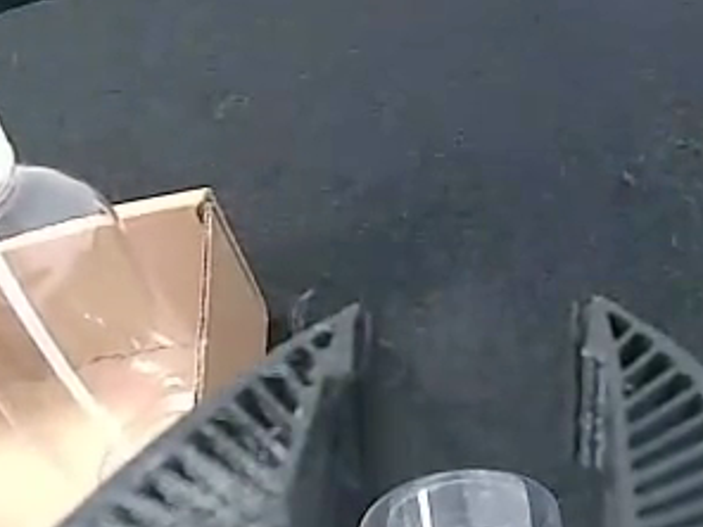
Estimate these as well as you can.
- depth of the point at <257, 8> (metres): 0.387
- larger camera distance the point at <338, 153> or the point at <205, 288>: point at <338, 153>
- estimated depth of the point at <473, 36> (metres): 0.344
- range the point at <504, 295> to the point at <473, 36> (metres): 0.106
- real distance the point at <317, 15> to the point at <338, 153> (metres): 0.072
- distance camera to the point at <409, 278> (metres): 0.290
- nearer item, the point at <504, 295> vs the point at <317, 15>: point at <504, 295>
